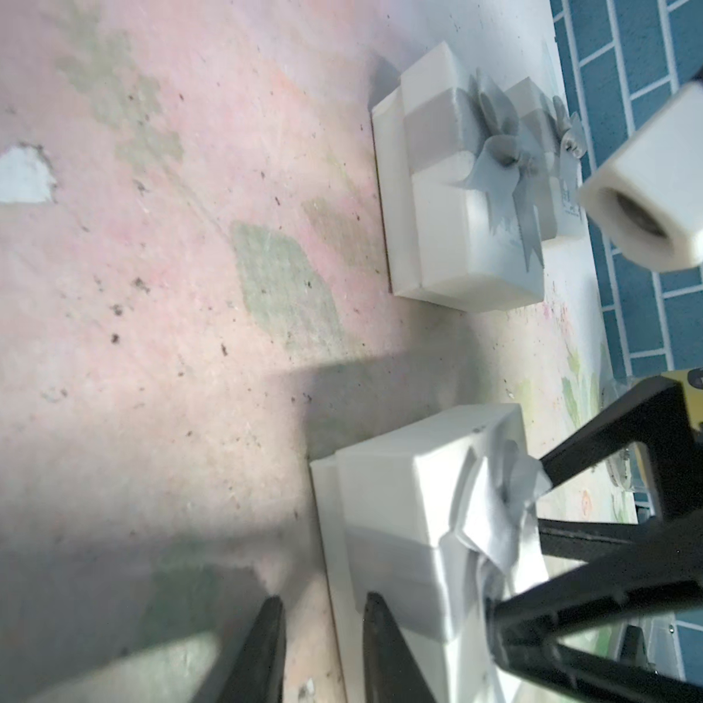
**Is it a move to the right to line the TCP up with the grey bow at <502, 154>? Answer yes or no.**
Yes

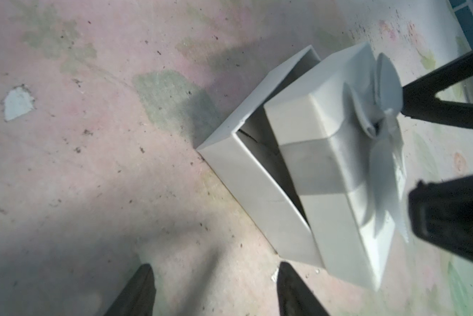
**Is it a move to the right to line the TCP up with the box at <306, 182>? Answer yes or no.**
Yes

